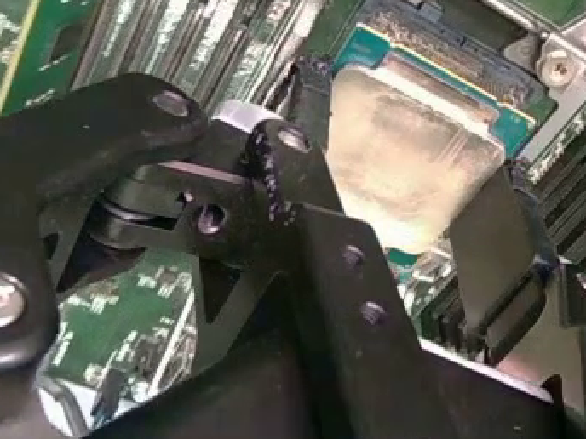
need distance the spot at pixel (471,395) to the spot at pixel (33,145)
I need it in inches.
2.4 inches

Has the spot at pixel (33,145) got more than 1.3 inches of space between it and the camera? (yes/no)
Yes

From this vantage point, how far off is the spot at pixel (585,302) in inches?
4.4 inches

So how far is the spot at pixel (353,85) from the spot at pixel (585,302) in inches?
2.4 inches

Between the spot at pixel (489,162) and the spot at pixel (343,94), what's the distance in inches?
1.4 inches

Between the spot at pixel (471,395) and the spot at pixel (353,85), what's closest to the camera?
The spot at pixel (471,395)

